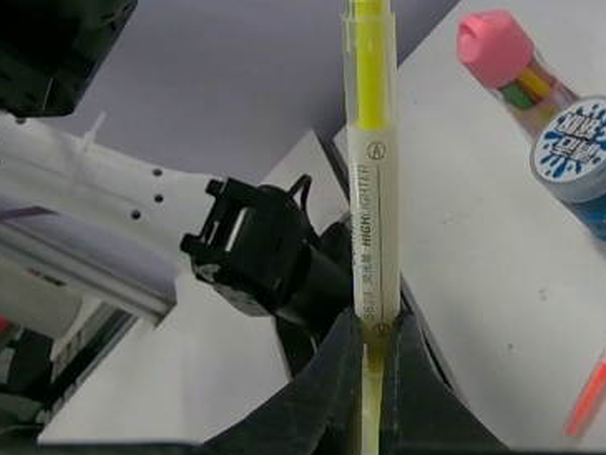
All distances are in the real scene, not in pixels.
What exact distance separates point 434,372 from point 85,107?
701 mm

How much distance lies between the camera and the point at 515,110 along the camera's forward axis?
0.42 metres

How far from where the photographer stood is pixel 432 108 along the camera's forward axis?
62.6cm

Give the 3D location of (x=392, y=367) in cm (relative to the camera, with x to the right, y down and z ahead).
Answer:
(1.5, 2.3, 10.8)

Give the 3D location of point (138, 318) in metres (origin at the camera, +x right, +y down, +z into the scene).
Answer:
(-0.221, 0.124, 0.929)

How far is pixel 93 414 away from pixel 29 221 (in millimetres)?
264

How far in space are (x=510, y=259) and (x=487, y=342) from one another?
0.208 ft

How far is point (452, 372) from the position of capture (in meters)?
0.44

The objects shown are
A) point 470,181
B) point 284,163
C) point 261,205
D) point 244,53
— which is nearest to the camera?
point 261,205

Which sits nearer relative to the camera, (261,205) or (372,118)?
(372,118)

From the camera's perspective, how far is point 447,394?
0.09 meters

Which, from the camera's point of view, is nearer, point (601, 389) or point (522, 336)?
point (601, 389)

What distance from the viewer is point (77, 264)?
0.81 metres

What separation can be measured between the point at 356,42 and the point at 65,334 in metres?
1.12

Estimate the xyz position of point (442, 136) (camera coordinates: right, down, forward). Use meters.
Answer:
(0.128, -0.083, 0.589)

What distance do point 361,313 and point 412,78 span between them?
58.8 cm

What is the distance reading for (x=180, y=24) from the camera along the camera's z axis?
0.71 meters

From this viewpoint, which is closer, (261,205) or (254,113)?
(261,205)

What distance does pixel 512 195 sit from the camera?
0.48 metres

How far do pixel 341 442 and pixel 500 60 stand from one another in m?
0.35

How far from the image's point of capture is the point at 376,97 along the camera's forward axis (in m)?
0.12

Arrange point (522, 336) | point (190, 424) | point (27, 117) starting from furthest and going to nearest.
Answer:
point (190, 424)
point (522, 336)
point (27, 117)

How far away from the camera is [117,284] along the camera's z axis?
0.83 meters
